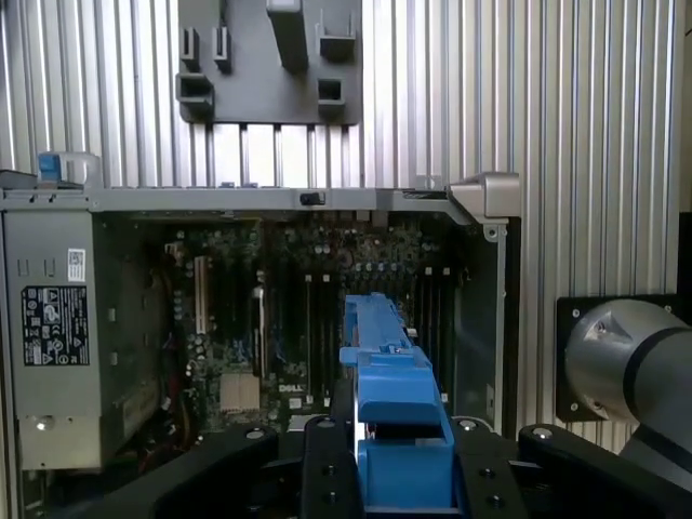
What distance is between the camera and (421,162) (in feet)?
1.667

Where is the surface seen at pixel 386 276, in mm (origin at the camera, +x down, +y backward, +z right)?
(12, -497, 47)

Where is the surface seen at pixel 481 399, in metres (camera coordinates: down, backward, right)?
(0.129, -0.411, 0.131)

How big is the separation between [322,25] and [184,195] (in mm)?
278

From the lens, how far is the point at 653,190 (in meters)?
0.527

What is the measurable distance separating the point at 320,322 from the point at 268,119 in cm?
24.0

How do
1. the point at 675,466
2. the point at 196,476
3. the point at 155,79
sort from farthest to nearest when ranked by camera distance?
the point at 155,79, the point at 675,466, the point at 196,476

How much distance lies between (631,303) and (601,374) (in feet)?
0.327

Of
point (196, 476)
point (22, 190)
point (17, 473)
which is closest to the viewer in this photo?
point (196, 476)

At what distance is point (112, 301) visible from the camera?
0.365 m

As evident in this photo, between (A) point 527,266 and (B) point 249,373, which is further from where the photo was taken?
(A) point 527,266

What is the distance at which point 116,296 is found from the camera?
0.371 meters

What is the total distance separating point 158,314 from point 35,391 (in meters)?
0.139

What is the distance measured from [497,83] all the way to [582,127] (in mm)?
117

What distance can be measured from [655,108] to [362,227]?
15.52 inches

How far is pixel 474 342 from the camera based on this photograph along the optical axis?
0.447 m

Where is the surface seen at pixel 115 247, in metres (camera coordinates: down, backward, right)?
(-0.016, -0.367, -0.199)

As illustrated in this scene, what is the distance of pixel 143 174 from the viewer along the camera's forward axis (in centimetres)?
48.6

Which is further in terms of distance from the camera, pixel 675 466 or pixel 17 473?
pixel 675 466

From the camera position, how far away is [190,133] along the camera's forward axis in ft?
1.600

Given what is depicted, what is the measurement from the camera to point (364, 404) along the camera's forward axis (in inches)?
4.17

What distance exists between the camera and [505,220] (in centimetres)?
34.9

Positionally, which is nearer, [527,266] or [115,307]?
[115,307]
